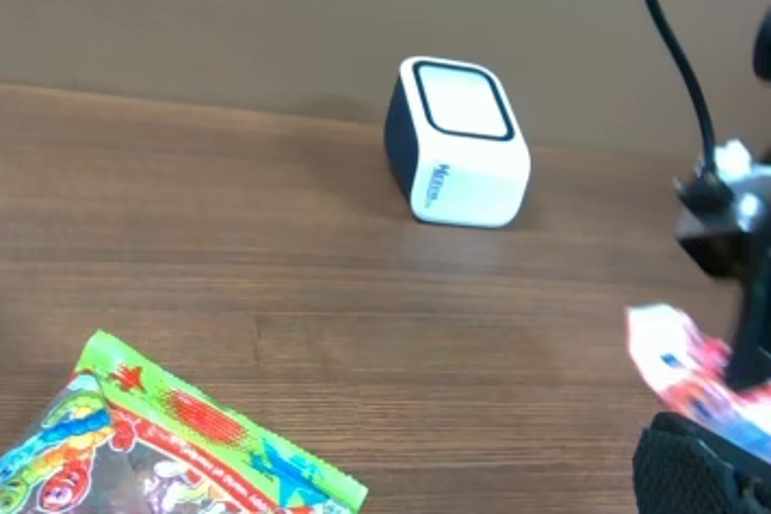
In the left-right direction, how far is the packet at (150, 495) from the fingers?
left by 5.2 cm

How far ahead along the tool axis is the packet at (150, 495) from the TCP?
11.7 cm

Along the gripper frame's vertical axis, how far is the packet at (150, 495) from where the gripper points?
down by 14.2 cm

